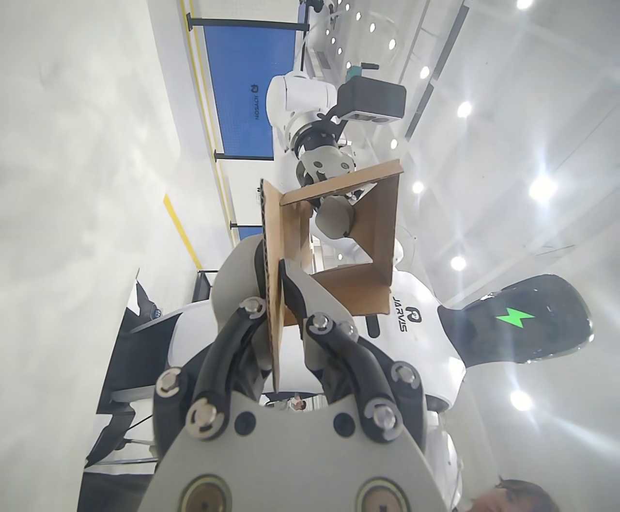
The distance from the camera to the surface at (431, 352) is 42 centimetres.
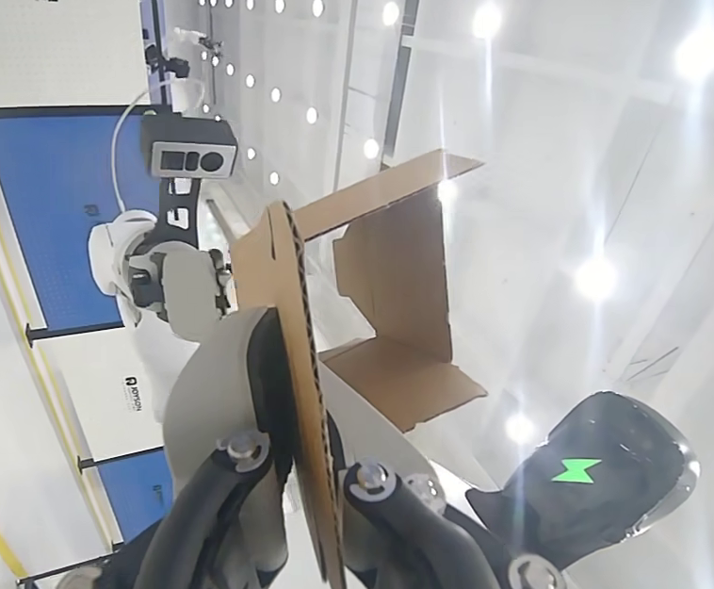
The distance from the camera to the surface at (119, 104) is 262 centimetres.
